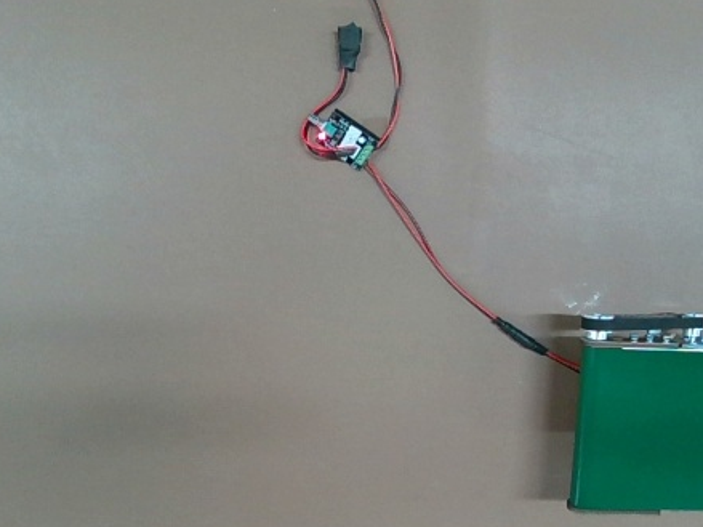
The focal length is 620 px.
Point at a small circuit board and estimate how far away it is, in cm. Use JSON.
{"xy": [343, 133], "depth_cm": 55.6}
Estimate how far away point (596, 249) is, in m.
0.591
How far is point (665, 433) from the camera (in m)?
0.547
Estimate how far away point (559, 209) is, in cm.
58.4
